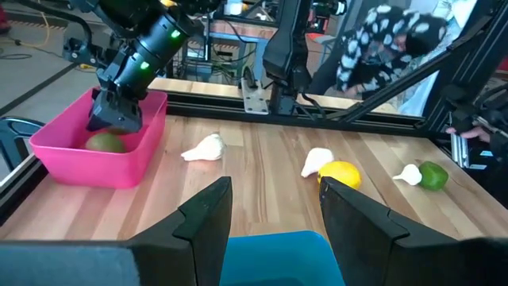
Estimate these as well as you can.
if the hand moves 20 centimetres straight ahead, does it still fall short of the yellow toy lemon at (341, 170)
Yes
tool tip to the garlic bulb at (209, 150), distance please
Approximately 31.2 centimetres
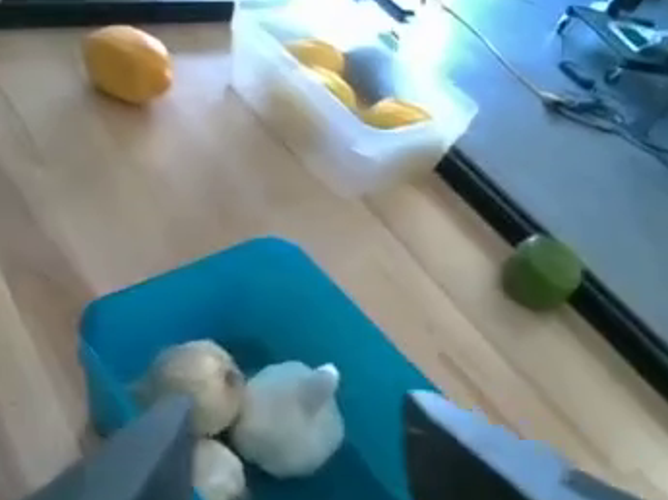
if the hand moves 72 centimetres straight ahead, does it still fall short of the green fruit
No
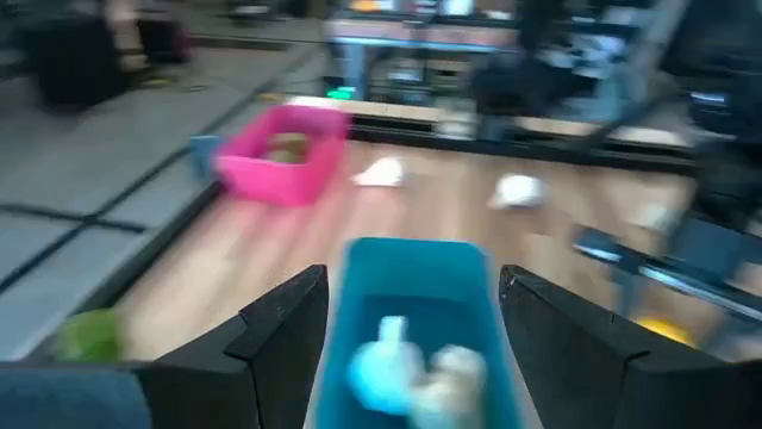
if the hand moves 60 centimetres straight ahead, does it still fall short of the teal basket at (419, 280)
No
